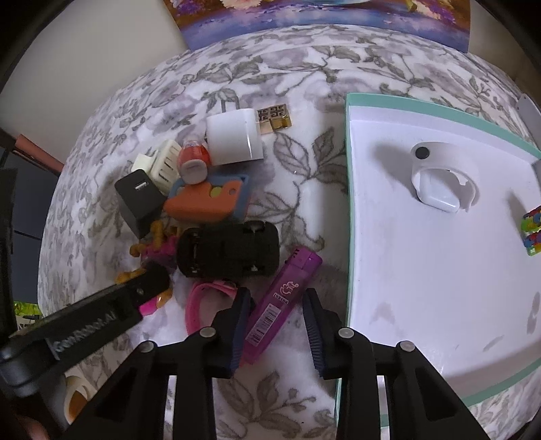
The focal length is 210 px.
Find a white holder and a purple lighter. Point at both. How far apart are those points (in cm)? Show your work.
White holder: at (443, 179), depth ≈ 10.9 cm
Purple lighter: at (282, 300), depth ≈ 12.1 cm
Difference across the image ≈ 14.1 cm
Depth difference = 12.1 − 10.9 = 1.2 cm
Straight-line distance = √(difference across the image² + depth difference²) = √(14.1² + 1.2²) = 14.2 cm
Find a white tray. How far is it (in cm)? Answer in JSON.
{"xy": [423, 288], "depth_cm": 11.2}
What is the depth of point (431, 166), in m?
0.091
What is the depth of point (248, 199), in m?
0.157
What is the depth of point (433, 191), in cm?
11.5
